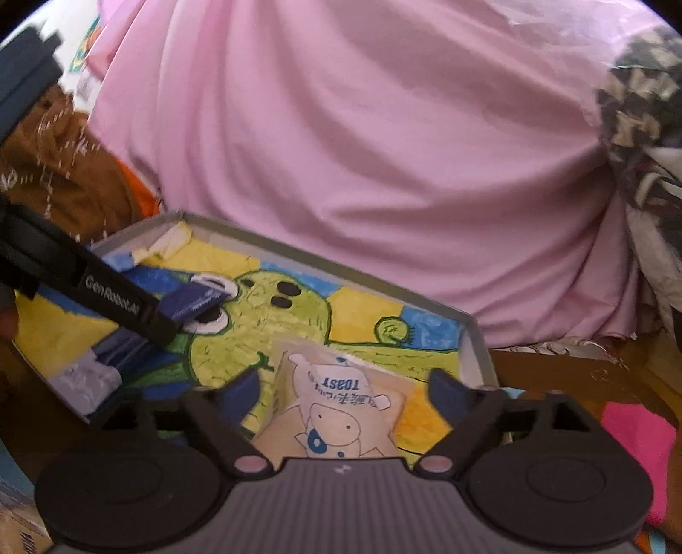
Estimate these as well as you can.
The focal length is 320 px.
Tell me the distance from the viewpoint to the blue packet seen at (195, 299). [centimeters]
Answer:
24.0 cm
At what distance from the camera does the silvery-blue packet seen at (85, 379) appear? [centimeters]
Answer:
13.6 cm
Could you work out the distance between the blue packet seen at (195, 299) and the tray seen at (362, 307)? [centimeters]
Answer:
15.7 cm
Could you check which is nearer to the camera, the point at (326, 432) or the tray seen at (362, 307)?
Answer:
The point at (326, 432)
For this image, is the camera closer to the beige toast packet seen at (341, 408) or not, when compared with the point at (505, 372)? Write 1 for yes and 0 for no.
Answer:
1
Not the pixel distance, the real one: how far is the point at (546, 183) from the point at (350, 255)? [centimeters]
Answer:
25.1 cm
